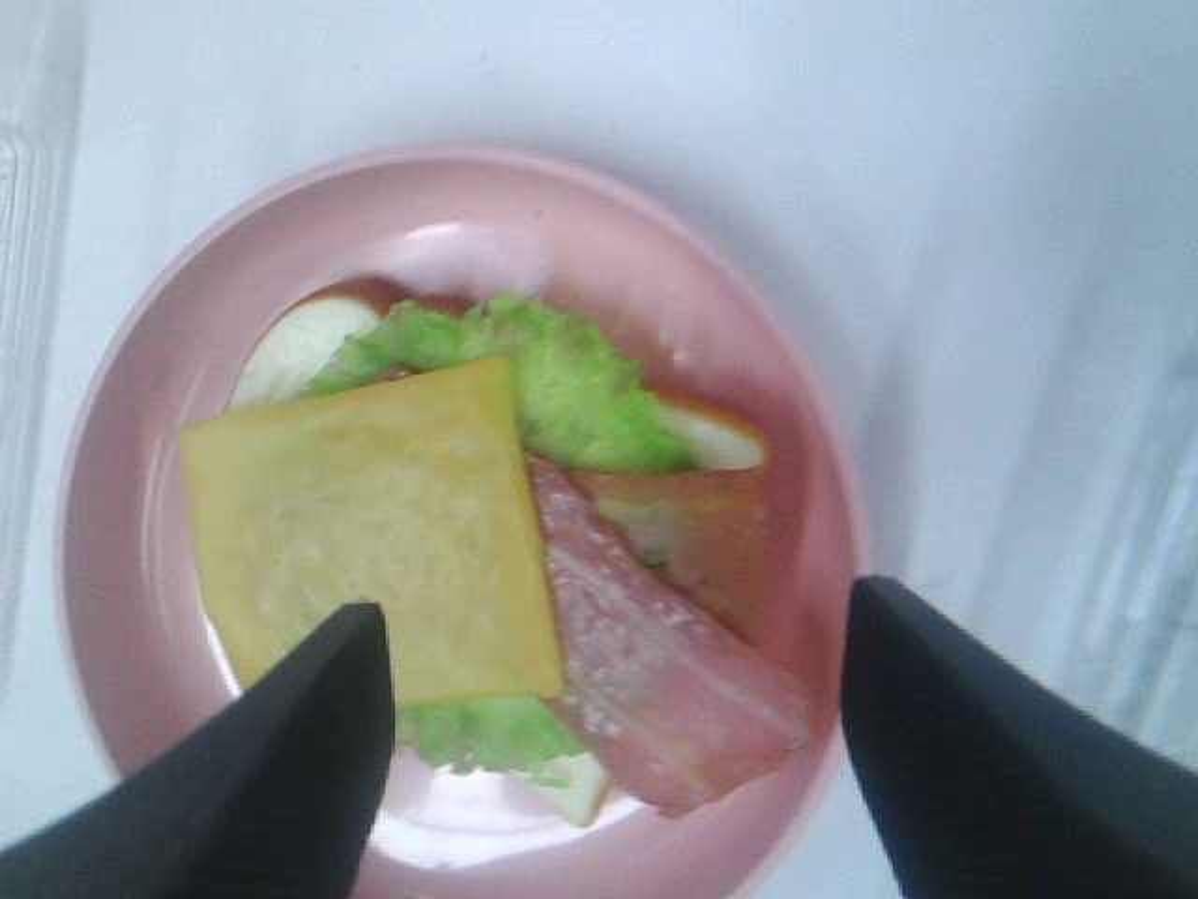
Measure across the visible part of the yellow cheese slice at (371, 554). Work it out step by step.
Real size ≈ 8.8 cm
Endpoints: (203, 586), (536, 524)
Size in pixels = √((536 - 203)² + (586 - 524)²) = 339 px
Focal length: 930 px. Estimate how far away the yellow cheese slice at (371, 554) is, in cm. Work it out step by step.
Depth = focal length × real size / size in pixels = 930 × 8.8 / 339 = 24.1 cm
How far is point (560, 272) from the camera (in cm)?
24.7
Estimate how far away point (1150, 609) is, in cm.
24.0
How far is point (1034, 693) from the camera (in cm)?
8.8
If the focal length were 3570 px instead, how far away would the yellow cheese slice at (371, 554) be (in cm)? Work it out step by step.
Depth = focal length × real size / size in pixels = 3570 × 8.8 / 339 = 92.7 cm
